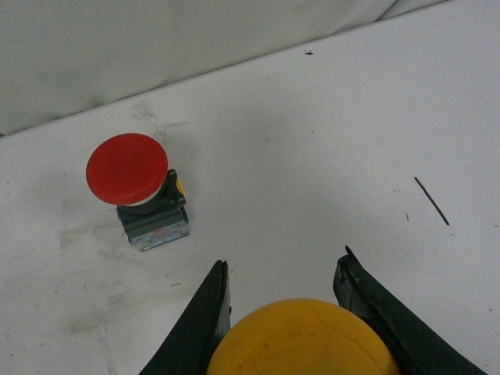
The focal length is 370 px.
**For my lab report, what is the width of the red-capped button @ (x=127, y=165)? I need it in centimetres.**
Roughly 3.8 centimetres.

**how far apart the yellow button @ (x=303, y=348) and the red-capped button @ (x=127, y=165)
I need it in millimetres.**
Estimated: 130 millimetres.

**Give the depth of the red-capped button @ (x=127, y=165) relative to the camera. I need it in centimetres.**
Looks like 17.0 centimetres.

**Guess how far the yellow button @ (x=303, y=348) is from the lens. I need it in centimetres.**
It's about 6.3 centimetres away.

